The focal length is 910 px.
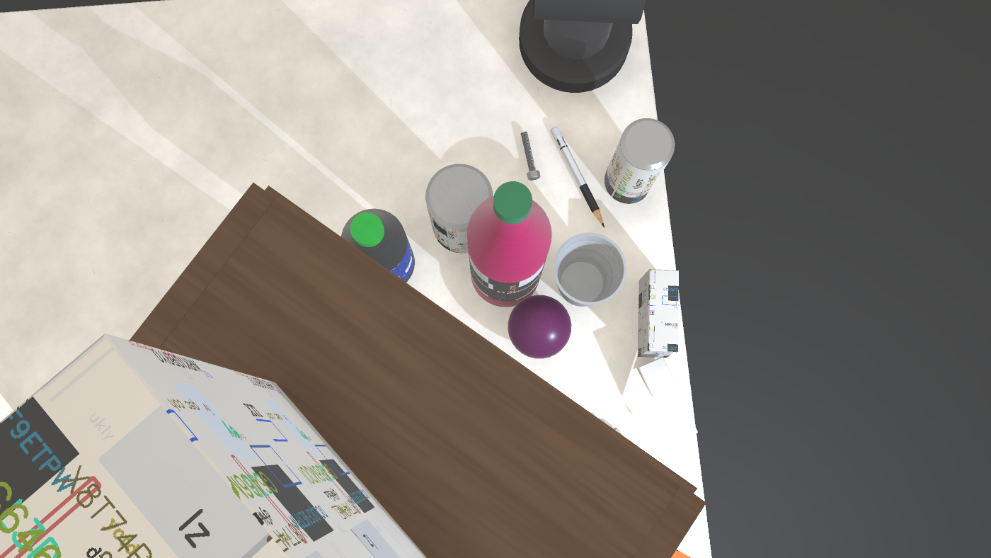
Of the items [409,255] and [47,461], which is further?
[409,255]

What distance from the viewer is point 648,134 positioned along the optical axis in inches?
34.69

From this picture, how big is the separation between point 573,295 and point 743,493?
3.023 ft

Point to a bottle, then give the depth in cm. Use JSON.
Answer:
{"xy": [507, 245], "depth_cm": 76.4}

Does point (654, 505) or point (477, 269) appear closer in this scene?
point (654, 505)

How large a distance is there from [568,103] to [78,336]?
595 millimetres

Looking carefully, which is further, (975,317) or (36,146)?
(975,317)

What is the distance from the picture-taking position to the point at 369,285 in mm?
496

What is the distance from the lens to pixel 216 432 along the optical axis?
0.294 metres

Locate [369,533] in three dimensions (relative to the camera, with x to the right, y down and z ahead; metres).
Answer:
(-0.054, 0.108, 0.386)

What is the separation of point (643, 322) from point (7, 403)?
67.9 centimetres

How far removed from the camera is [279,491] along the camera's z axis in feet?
1.000

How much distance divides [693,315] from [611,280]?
87.6cm

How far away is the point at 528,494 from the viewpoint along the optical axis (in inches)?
18.77

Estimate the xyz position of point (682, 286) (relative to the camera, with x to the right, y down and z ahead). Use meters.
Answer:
(0.370, 0.015, 1.794)

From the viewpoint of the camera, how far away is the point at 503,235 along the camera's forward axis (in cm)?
75.0

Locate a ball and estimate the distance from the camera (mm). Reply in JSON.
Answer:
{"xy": [539, 326], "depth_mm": 915}

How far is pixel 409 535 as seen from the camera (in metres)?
0.473

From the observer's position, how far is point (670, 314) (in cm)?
91.7
